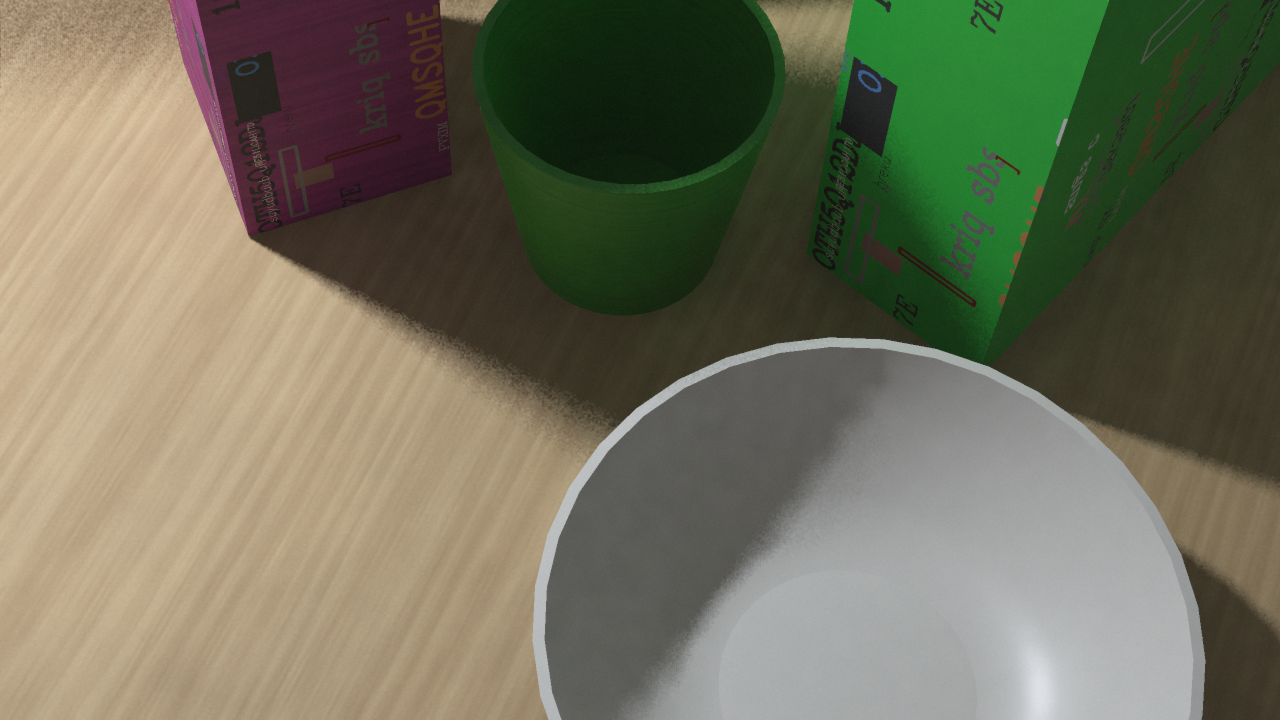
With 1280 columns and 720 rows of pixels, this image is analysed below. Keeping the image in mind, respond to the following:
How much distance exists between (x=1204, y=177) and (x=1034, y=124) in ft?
0.527

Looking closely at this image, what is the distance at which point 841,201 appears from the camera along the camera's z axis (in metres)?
0.592

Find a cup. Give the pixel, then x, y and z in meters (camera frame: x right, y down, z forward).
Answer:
(626, 127), at (-0.004, -0.072, 0.630)

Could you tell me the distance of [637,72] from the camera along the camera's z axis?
61.3 centimetres

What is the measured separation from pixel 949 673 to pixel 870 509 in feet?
0.166

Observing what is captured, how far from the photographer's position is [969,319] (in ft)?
1.922

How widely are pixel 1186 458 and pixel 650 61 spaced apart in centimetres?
19.5

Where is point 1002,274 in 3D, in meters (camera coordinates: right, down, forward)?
(0.099, -0.023, 0.560)

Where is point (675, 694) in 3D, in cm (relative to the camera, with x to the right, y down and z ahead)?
(0.9, 8.9, 54.4)

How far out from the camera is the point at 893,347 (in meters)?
0.555

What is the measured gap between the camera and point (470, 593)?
0.564m

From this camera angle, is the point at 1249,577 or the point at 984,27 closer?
the point at 984,27

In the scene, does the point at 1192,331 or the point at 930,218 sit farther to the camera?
the point at 1192,331

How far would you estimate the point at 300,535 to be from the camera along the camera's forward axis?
571 mm

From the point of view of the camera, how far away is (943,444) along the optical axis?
0.565 metres

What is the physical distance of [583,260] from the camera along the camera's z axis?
0.581 m

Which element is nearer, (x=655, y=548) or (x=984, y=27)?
(x=984, y=27)

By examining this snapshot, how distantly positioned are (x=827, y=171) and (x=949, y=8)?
0.309 ft
